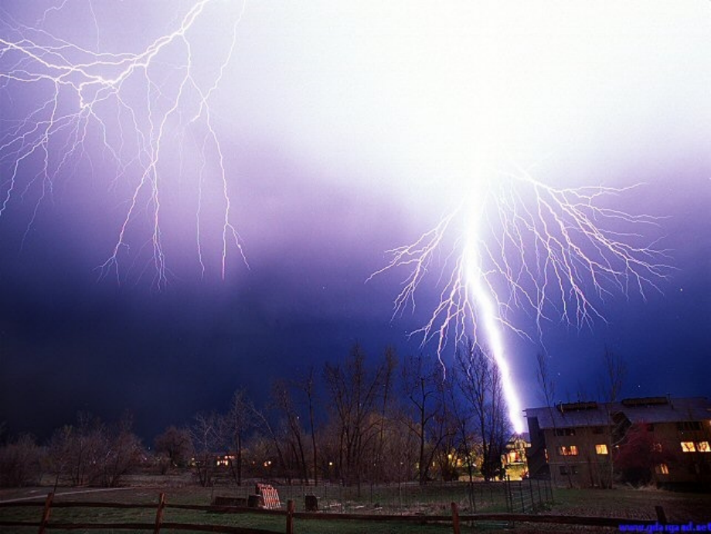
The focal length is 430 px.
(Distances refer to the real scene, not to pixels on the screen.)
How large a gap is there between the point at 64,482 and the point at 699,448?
61744 mm

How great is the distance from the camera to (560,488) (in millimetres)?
35062

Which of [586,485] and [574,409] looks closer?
[586,485]

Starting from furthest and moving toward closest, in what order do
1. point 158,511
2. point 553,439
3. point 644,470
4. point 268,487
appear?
point 553,439 > point 644,470 > point 268,487 > point 158,511

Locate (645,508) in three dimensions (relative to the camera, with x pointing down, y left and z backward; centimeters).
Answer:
(995, -1195, -1773)

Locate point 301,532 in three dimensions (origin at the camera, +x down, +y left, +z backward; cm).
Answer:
(861, 177, -1401)

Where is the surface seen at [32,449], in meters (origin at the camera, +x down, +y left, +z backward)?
(21.21, 37.61, -50.19)

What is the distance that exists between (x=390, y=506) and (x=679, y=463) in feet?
91.8

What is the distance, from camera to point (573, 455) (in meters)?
40.8

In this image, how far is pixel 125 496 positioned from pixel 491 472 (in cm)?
3583

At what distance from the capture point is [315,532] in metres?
13.5

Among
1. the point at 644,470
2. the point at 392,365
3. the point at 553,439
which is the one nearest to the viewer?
the point at 644,470

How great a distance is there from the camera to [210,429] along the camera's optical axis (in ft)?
169

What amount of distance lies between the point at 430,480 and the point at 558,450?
42.9 feet

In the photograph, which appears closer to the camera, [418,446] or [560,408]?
[560,408]

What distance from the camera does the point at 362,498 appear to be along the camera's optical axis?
29062 millimetres

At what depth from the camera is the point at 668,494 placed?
92.0ft

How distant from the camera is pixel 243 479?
179 ft

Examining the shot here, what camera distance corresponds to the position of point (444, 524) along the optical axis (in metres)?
14.9

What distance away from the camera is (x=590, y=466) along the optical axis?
37438 mm

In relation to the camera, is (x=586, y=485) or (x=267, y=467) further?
(x=267, y=467)

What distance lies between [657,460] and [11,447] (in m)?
64.6

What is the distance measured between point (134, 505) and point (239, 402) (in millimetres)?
49721
